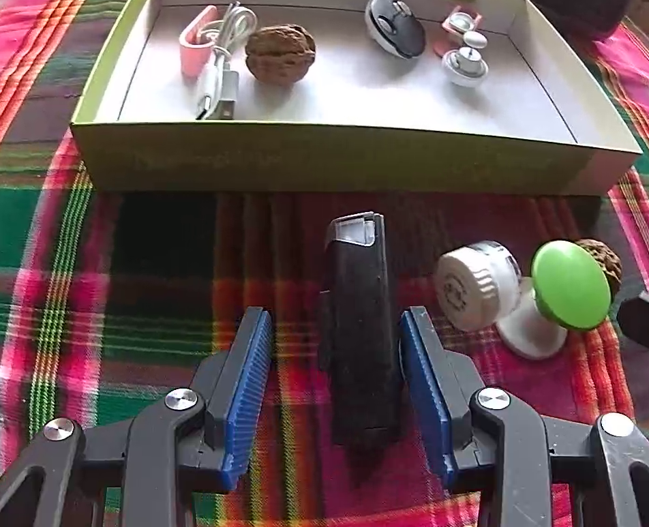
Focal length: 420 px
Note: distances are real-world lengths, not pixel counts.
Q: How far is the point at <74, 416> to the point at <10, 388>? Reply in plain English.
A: It's about 1.1 inches.
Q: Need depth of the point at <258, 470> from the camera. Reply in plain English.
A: The point at <258, 470> sits about 4.4 inches away.
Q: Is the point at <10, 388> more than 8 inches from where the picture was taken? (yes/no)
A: no
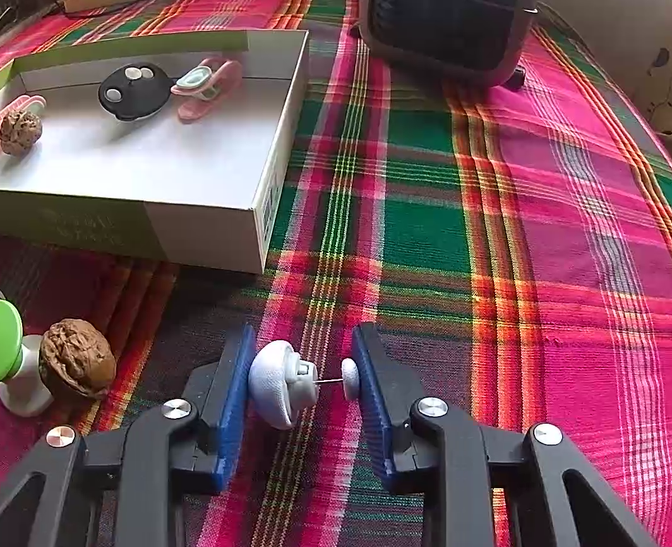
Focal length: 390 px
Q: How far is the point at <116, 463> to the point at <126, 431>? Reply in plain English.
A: It's about 0.4 inches.
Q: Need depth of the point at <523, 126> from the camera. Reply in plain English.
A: The point at <523, 126> sits about 8.5 inches away.
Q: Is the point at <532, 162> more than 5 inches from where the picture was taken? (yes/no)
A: yes
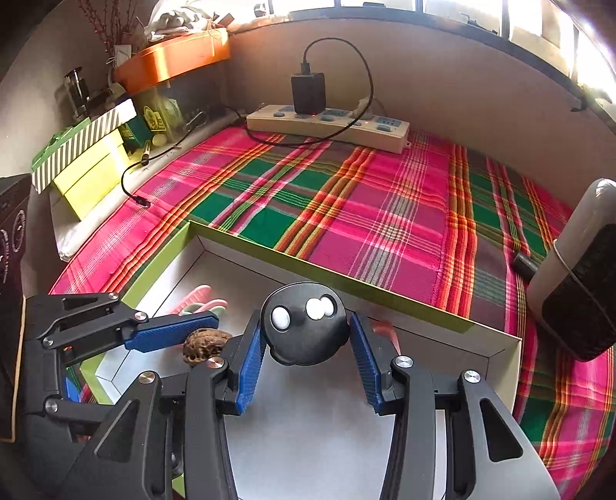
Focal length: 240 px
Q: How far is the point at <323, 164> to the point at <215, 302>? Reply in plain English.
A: It's about 7.9 inches.
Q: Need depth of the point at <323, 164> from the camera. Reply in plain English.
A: The point at <323, 164> sits about 10.4 inches away.
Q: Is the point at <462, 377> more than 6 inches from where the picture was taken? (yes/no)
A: no
